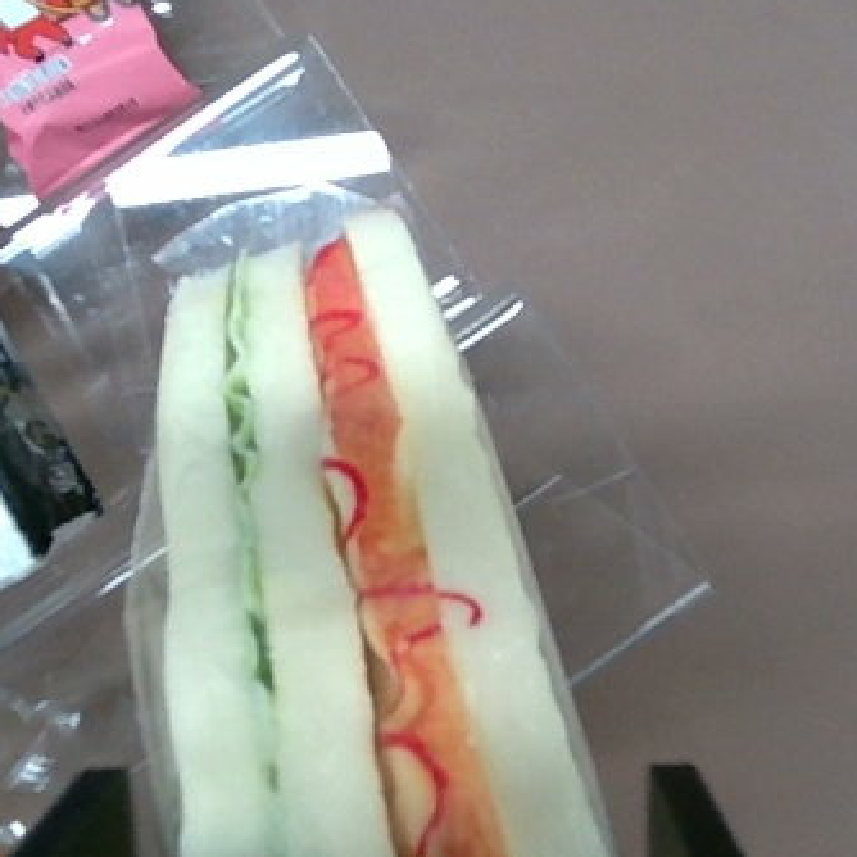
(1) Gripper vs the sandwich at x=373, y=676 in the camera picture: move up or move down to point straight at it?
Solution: Up
